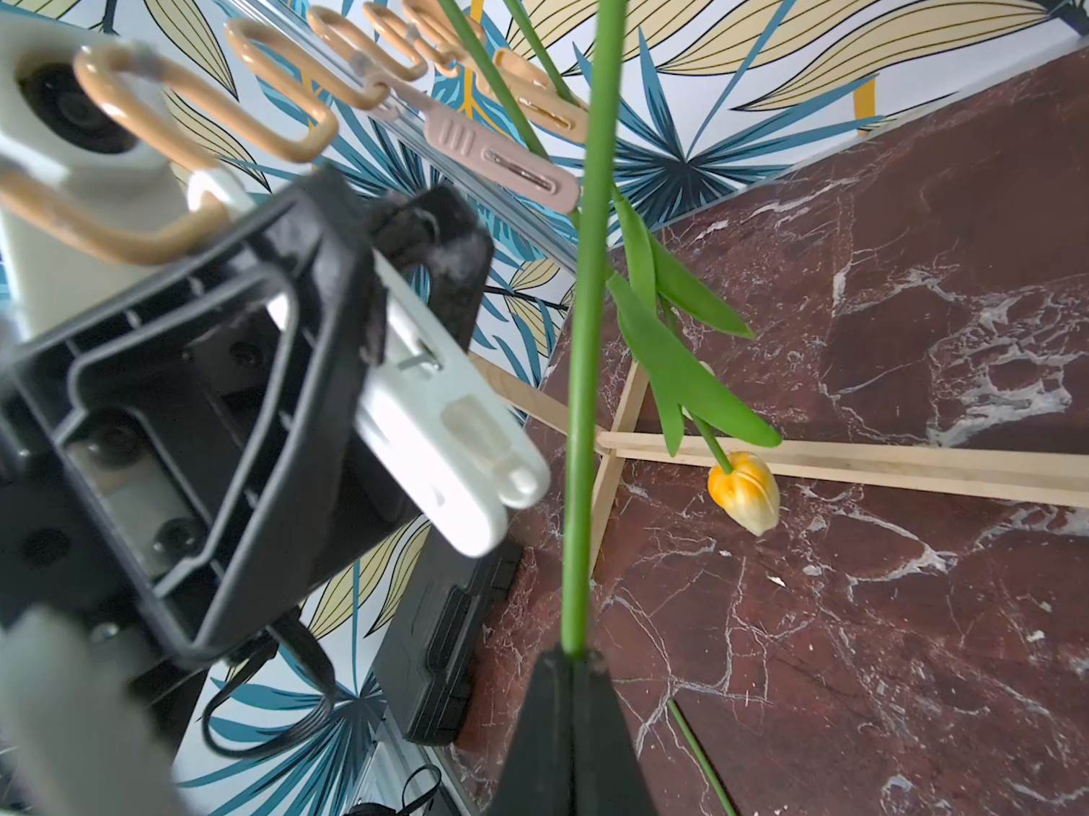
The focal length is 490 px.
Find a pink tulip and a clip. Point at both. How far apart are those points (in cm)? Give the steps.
Pink tulip: at (588, 345), depth ≈ 8.0 cm
Clip: at (454, 450), depth ≈ 8.1 cm
Difference across the image ≈ 2.7 cm
Depth difference = 8.1 − 8.0 = 0.1 cm
Distance = √(difference across the image² + depth difference²) = √(2.7² + 0.1²) = 2.7 cm
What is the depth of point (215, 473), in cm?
9.4
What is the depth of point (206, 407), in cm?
9.8
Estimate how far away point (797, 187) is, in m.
0.526
